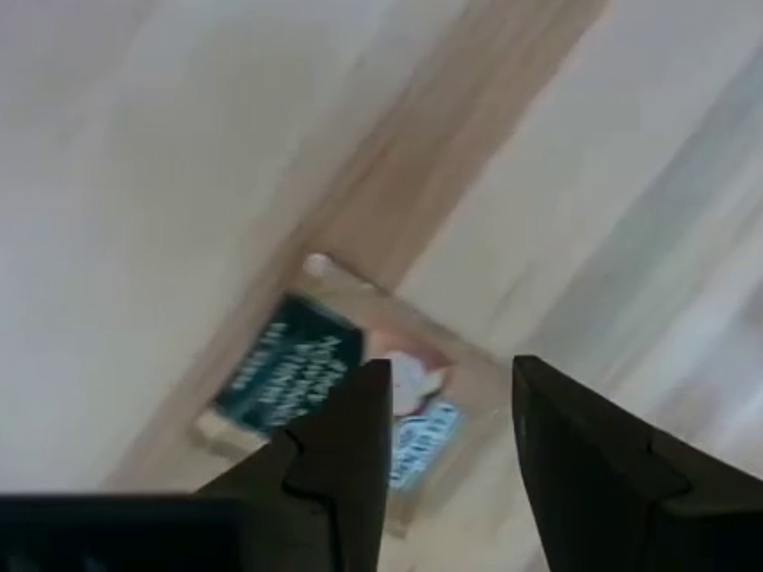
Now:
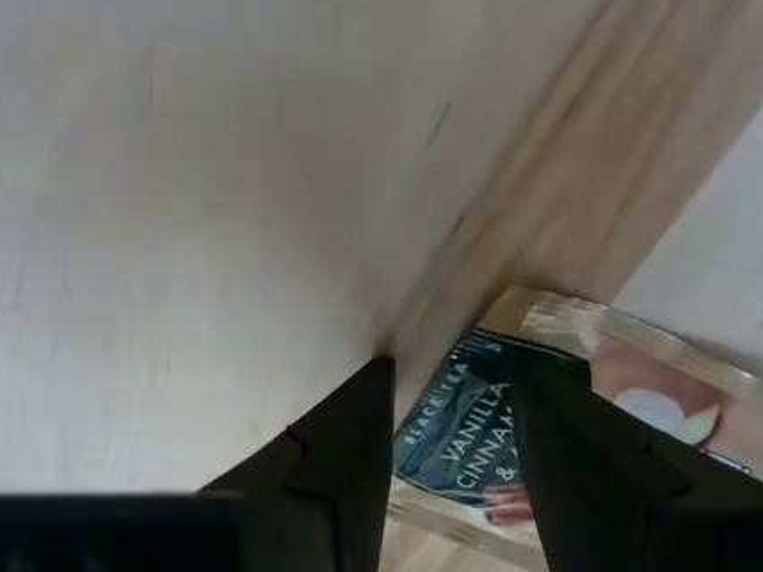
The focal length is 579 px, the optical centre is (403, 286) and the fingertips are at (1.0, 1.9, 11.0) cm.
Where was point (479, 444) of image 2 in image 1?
[289, 391]
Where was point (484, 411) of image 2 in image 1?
[294, 365]
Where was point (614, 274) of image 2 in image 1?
[395, 267]
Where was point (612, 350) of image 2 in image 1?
[379, 322]
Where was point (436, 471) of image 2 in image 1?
[253, 412]
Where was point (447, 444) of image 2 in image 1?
[263, 390]
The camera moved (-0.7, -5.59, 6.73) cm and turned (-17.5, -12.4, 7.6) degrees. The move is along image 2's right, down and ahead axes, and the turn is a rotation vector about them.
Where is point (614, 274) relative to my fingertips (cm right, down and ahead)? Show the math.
In image 1: (395, 267)
Lens distortion: small
With the camera's turn undone = (395, 267) rotated by (17.5, 12.4, -7.6) degrees = (511, 72)
Parallax in y = 72 - 274 = -202 px
Pixels from centre = 72 - 286 = -214 px
Depth = (focal length · move down - pixels from centre · move ahead) / parallax = (579 · (-5.59) - (-214) · 6.73) / (-202) = (-3236.61 - (-1440.22)) / (-202) = -1796.39 / (-202) = 8.9 cm
Right of the camera = (x - centre x) · depth / focal length = (614 - 403) · 8.9 / 579 = 3.2 cm
Down from the camera = (y - centre y) · depth / focal length = (274 - 286) · 8.9 / 579 = -0.2 cm
From the fingertips = (right, down, depth) - fingertips = (3.2, -0.2, 8.9) - (1.0, 1.9, 11.0) = (2.2, -2.1, -2.1) cm
Between the fingers? no
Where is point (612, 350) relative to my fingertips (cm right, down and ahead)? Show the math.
In image 1: (379, 322)
Lens distortion: small
With the camera's turn undone = (379, 322) rotated by (17.5, 12.4, -7.6) degrees = (500, 136)
Parallax in y = 136 - 350 = -214 px
Pixels from centre = 136 - 286 = -150 px
Depth = (focal length · move down - pixels from centre · move ahead) / parallax = (579 · (-5.59) - (-150) · 6.73) / (-214) = (-3236.61 - (-1009.5)) / (-214) = -2227.11 / (-214) = 10.4 cm
Right of the camera = (x - centre x) · depth / focal length = (612 - 403) · 10.4 / 579 = 3.8 cm
Down from the camera = (y - centre y) · depth / focal length = (350 - 286) · 10.4 / 579 = 1.1 cm
From the fingertips = (right, down, depth) - fingertips = (3.8, 1.1, 10.4) - (1.0, 1.9, 11.0) = (2.8, -0.8, -0.6) cm
Between the fingers? maybe
